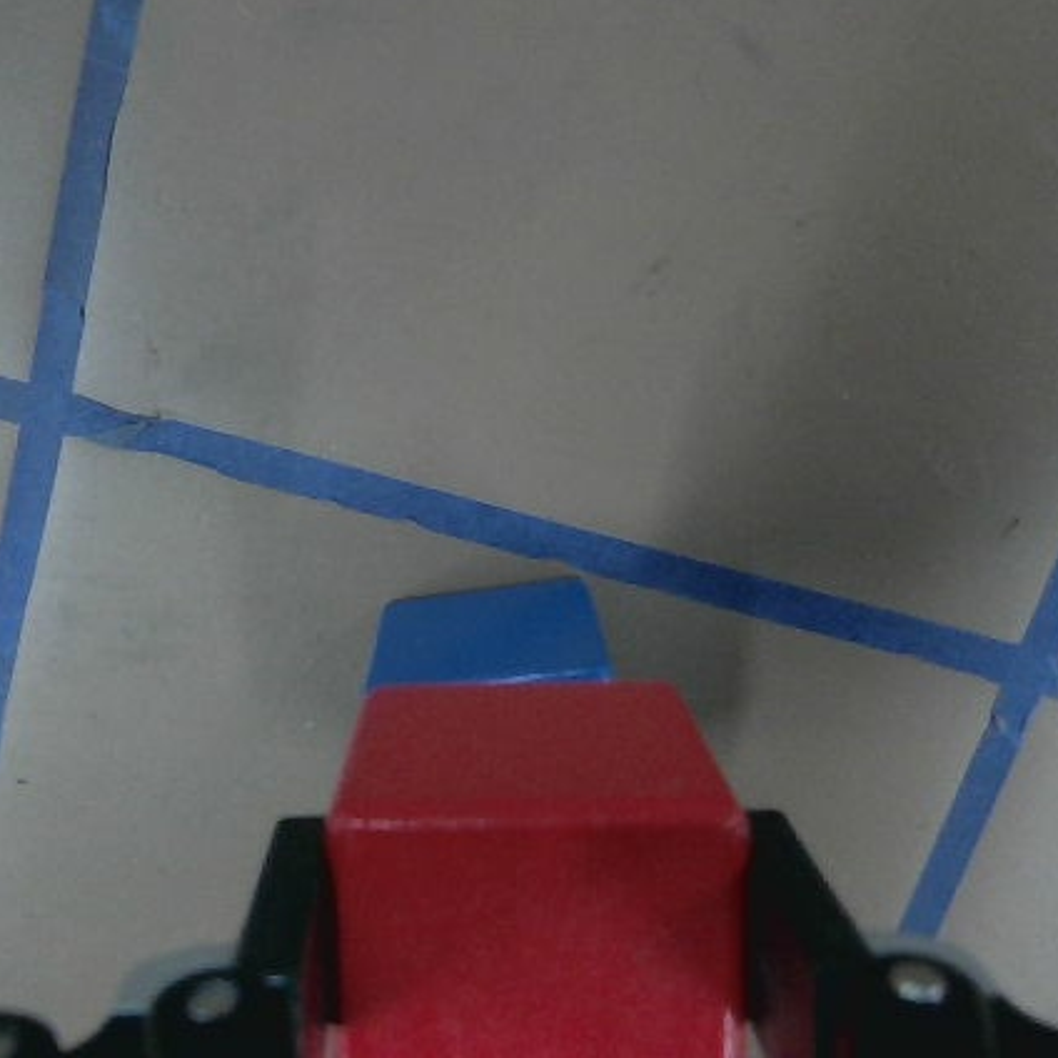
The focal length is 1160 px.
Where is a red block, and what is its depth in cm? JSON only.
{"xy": [540, 839], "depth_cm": 13.4}
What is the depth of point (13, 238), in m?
0.254
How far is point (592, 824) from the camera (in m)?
0.134
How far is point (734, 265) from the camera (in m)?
0.252
